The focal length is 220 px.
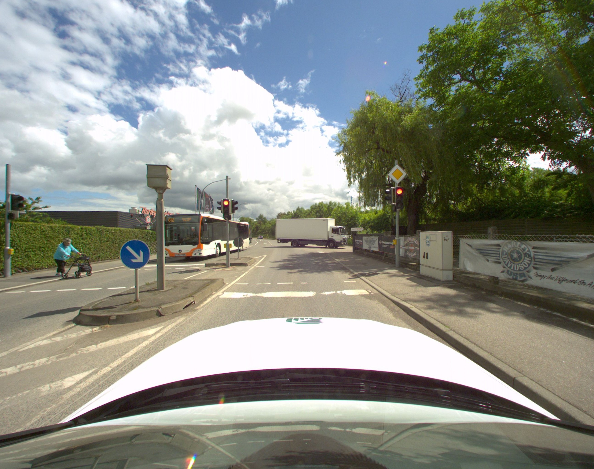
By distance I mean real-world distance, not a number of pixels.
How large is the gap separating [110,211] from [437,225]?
3325 centimetres

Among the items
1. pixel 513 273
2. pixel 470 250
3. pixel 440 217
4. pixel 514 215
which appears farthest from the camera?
pixel 440 217

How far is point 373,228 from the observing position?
36.2 metres

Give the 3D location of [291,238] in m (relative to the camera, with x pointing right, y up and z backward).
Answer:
(-1.23, -0.63, -28.34)

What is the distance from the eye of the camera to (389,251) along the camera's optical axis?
10550 mm

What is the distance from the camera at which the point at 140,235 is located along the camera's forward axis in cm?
1614

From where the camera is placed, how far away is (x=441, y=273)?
242 inches

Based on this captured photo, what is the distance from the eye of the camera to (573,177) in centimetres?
1219

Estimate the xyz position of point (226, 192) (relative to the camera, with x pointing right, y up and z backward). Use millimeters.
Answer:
(-3495, 1860, -10427)

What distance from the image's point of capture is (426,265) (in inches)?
272

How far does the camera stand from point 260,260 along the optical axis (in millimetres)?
13417

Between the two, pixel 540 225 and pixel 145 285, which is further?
pixel 540 225

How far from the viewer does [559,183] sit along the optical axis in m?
12.9

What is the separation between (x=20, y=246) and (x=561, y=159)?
2400 centimetres

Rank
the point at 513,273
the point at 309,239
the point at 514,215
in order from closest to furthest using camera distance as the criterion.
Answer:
the point at 513,273
the point at 514,215
the point at 309,239

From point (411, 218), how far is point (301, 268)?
46.7 ft

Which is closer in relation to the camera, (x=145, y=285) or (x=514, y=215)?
(x=145, y=285)

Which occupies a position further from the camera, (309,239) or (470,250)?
(309,239)

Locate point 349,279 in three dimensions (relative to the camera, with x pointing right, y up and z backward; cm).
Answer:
(158, -150, -729)

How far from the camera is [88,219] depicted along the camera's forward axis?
81.4 ft

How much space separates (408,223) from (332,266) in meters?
13.7

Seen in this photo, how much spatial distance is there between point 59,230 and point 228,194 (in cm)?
810

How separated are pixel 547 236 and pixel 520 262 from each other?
40.9 ft
